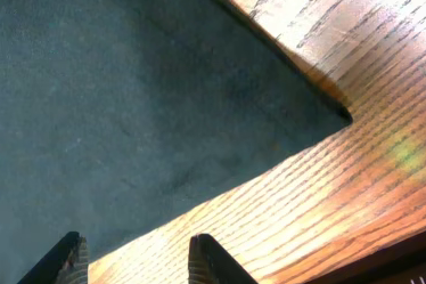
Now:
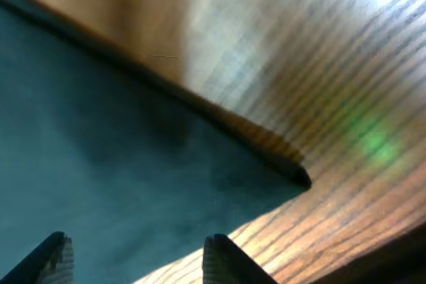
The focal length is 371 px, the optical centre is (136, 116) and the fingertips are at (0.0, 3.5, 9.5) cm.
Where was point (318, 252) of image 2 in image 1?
[350, 239]
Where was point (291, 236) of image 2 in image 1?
[330, 220]
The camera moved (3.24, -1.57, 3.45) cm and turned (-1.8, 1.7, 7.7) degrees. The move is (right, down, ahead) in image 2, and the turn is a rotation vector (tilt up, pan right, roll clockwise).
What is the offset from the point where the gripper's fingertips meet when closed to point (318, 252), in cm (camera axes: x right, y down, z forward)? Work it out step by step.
Same point in image 1: (350, 239)
Lens distortion: small
Corrected for the turn = (350, 239) rotated by (1.8, -1.7, -7.7) degrees = (347, 196)
Disparity in y = 196 − 252 = -56 px
Pixels from centre = 196 − 116 = 80 px
Depth = (focal length × move down − pixels from centre × move ahead) / disparity = (371 × (-1.57) − 80 × 3.45) / (-56) = (-582.47 − 276) / (-56) = -858.47 / (-56) = 15.3 cm
Right of the camera = (x − centre x) × depth / focal length = (318 − 136) × 15.3 / 371 = 7.5 cm
Down from the camera = (y − centre y) × depth / focal length = (252 − 116) × 15.3 / 371 = 5.6 cm
From the fingertips = (right, down, depth) − fingertips = (7.5, 5.6, 15.3) − (0.0, 3.5, 9.5) = (7.5, 2.1, 5.8) cm
Between the fingers? no
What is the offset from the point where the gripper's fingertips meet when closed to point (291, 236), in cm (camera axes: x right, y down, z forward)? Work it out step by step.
Same point in image 1: (330, 220)
Lens distortion: small
Corrected for the turn = (330, 220) rotated by (1.8, -1.7, -7.7) degrees = (326, 181)
Disparity in y = 181 − 236 = -55 px
Pixels from centre = 181 − 116 = 65 px
Depth = (focal length × move down − pixels from centre × move ahead) / disparity = (371 × (-1.57) − 65 × 3.45) / (-55) = (-582.47 − 224.25) / (-55) = -806.72 / (-55) = 14.7 cm
Right of the camera = (x − centre x) × depth / focal length = (291 − 136) × 14.7 / 371 = 6.1 cm
Down from the camera = (y − centre y) × depth / focal length = (236 − 116) × 14.7 / 371 = 4.8 cm
From the fingertips = (right, down, depth) − fingertips = (6.1, 4.8, 14.7) − (0.0, 3.5, 9.5) = (6.1, 1.3, 5.2) cm
Between the fingers? no
